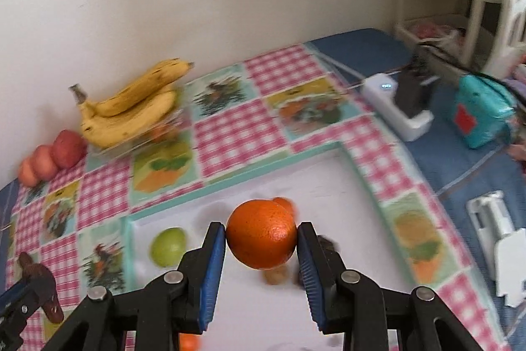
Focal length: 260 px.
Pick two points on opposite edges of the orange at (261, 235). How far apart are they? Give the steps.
Actual span ~ 3.2 cm
Endpoints: (261, 199), (261, 269)
Span in the image = 269 - 199 = 70 px
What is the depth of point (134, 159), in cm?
38.4
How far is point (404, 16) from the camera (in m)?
0.431
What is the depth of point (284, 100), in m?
0.388
